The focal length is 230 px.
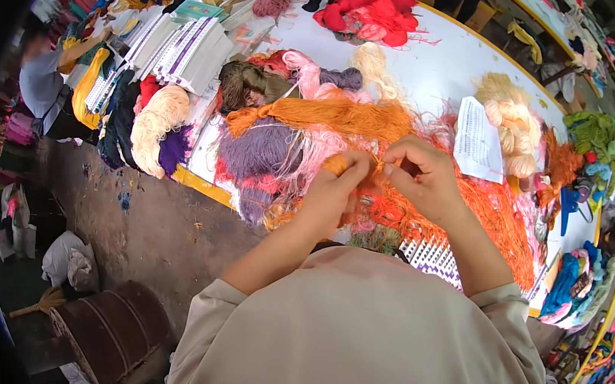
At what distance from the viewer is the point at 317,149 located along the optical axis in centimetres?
61.6

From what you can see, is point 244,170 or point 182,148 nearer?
point 244,170

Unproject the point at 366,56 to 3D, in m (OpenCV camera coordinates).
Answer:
(0.200, -0.496, 0.723)

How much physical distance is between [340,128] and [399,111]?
0.226m

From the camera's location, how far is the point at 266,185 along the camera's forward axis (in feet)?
2.174

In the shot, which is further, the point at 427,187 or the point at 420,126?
the point at 420,126

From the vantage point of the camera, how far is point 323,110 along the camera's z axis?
1.989 ft

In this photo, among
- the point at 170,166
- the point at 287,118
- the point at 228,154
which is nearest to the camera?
the point at 287,118

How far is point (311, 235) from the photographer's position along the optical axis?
294 millimetres

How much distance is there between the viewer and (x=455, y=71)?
72.0 centimetres

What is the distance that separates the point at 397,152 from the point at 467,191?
0.555 m

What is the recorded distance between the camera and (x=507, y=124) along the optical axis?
0.607 m

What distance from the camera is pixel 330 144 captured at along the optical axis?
2.050ft

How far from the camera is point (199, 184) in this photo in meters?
0.749

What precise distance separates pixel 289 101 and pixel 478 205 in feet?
2.243

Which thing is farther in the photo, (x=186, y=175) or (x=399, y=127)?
(x=186, y=175)

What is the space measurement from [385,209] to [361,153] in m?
0.410

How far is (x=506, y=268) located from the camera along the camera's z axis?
0.237 metres

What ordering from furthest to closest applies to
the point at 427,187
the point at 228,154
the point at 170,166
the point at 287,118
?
the point at 170,166, the point at 228,154, the point at 287,118, the point at 427,187

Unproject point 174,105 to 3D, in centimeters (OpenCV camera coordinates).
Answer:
(-48.5, -30.5, 69.4)

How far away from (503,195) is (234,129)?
94.7 centimetres

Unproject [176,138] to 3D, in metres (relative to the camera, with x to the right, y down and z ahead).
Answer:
(-0.482, -0.190, 0.733)

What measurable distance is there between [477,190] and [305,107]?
61.4cm
